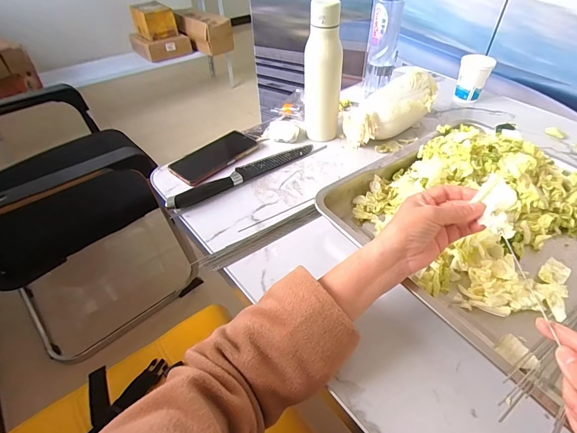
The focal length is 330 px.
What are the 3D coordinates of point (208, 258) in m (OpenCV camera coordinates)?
(-0.112, 0.060, 0.469)

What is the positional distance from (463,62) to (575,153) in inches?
11.98

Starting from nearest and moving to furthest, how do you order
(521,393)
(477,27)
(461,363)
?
1. (521,393)
2. (461,363)
3. (477,27)

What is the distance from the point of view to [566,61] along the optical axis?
2.803 ft

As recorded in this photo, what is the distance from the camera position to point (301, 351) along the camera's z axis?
31.4cm

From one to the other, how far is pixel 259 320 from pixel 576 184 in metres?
0.517

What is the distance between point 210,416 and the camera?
257 mm

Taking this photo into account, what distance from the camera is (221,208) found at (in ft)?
1.804

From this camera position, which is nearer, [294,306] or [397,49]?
[294,306]

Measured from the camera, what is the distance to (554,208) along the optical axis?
483 millimetres

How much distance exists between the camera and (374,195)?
519 millimetres

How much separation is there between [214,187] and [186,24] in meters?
2.217

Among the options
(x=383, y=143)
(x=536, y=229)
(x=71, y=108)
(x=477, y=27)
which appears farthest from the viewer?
(x=71, y=108)

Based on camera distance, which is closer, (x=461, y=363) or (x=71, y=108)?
(x=461, y=363)

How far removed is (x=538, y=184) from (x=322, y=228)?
337mm

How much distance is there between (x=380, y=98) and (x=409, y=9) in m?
0.578

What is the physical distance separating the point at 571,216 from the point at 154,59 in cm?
241.7

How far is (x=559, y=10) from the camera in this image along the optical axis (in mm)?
813

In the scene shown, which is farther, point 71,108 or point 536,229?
point 71,108

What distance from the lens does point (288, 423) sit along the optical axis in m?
0.593

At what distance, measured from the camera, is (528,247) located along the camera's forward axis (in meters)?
0.464

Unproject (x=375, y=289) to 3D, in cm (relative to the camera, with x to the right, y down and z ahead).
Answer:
(9.1, 7.6, 33.6)

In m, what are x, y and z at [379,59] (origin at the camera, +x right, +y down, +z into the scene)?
(0.207, -0.355, 0.747)
